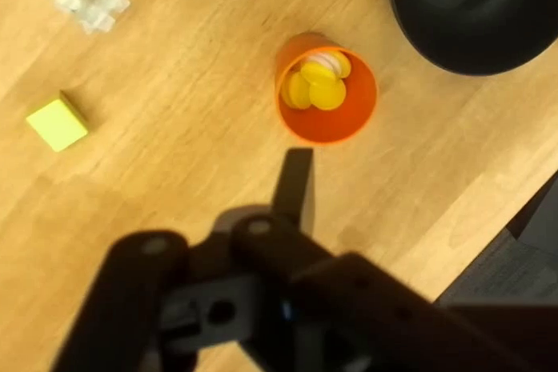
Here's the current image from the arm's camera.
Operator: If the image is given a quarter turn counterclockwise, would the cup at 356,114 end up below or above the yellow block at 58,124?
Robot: above
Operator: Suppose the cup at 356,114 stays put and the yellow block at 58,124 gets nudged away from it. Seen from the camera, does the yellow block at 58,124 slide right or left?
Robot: left
